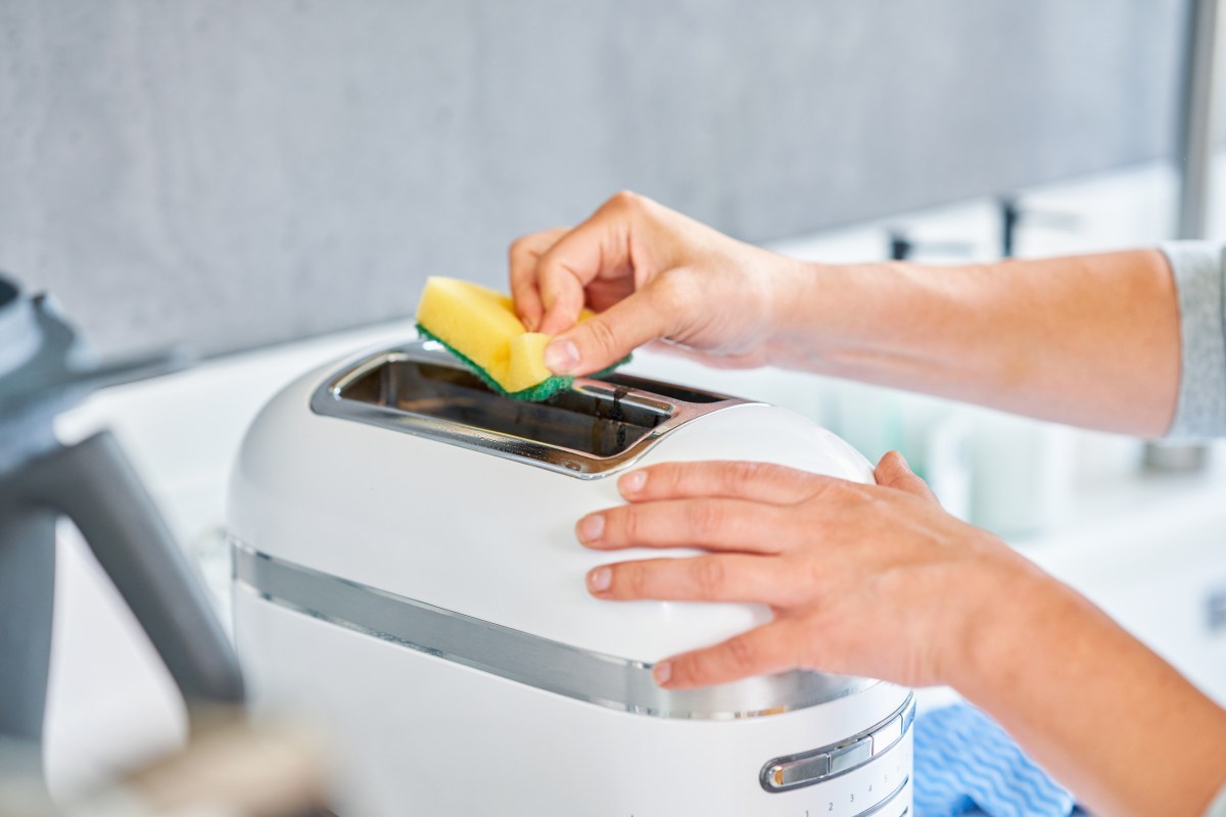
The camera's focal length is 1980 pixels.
what depth is the chrome trim strip @ (526, 646) at
I need it in centimeters. Just the number. 85.3
